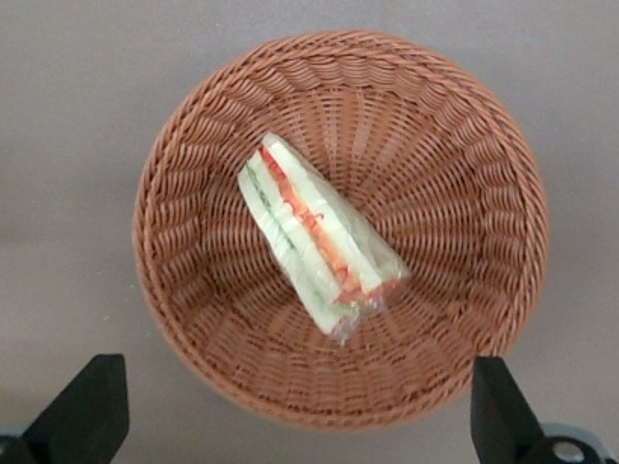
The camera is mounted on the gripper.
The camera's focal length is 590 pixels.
(1) Along the tool's up/down axis, how far is the basket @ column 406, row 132 from the gripper's pointing line? I need it in centimeters. Use signs: + is up.
Solution: 4
(2) What distance is the basket from the camera at? I need it in centimeters.
Solution: 44
(3) Check whether the basket lies right of the TCP.
Solution: Yes
